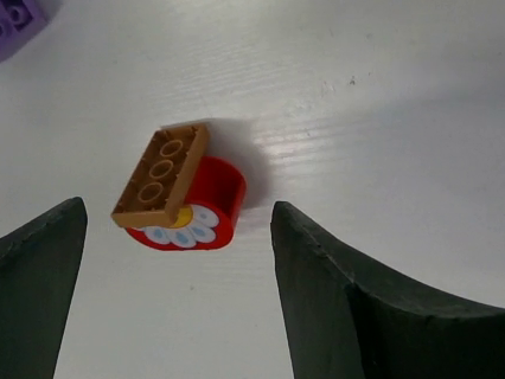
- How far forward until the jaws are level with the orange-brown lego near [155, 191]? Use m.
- approximately 0.051 metres
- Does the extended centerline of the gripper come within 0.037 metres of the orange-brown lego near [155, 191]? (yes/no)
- no
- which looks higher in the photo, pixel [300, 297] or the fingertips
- the fingertips
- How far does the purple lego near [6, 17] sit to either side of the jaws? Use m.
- left: 0.100 metres
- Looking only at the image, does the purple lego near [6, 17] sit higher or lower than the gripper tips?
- higher
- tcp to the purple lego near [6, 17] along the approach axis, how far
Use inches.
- approximately 5.6 inches
